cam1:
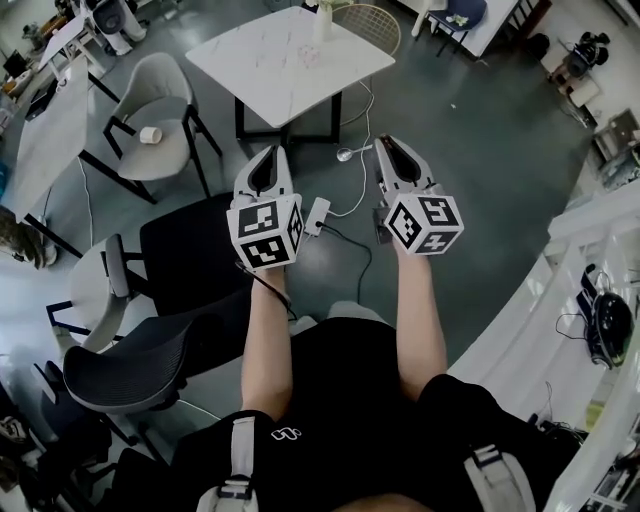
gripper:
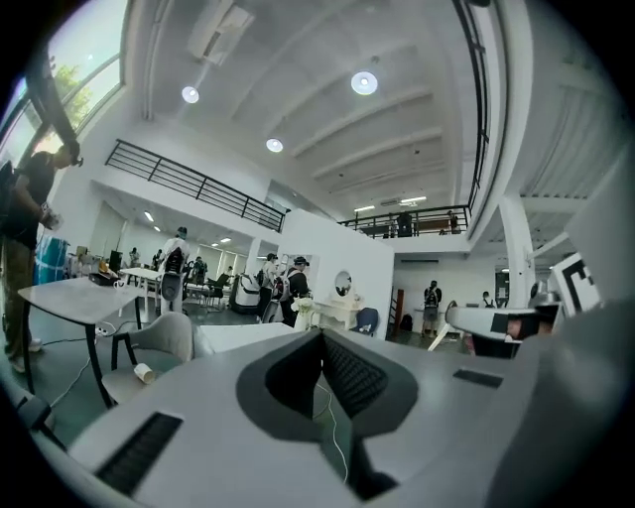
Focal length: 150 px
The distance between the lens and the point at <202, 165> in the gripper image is 3.3 m.
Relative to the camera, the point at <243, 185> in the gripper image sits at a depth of 4.3 m.
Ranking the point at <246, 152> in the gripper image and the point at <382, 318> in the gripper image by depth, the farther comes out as the point at <246, 152> in the gripper image.
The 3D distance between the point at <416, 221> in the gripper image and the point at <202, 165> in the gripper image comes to 6.3 m.
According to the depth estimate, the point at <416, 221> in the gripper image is 3.8 m from the camera.
